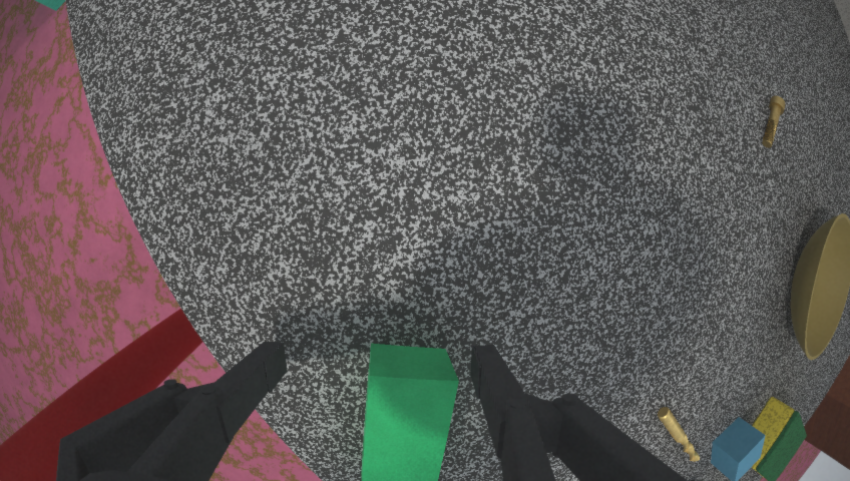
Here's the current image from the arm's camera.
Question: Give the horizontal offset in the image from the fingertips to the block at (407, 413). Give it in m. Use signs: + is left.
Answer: -0.013

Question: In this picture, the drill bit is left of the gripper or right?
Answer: right

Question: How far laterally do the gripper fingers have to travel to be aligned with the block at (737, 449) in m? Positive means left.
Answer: -0.267

